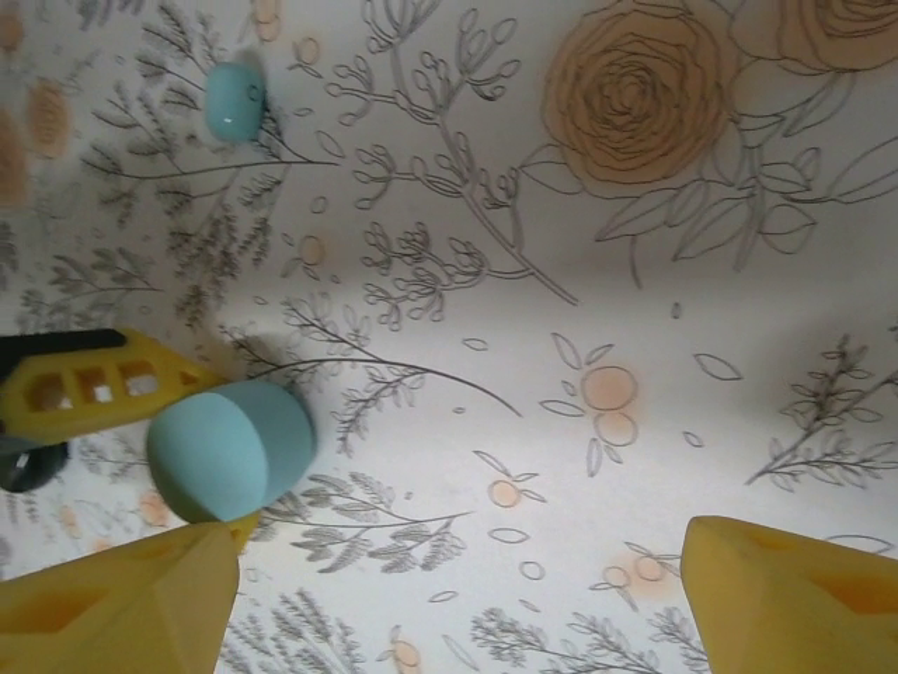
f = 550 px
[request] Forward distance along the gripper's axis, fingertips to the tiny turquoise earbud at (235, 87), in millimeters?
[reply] approximately 97 mm
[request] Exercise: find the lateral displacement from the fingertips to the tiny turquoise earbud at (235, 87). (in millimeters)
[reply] left by 61 mm
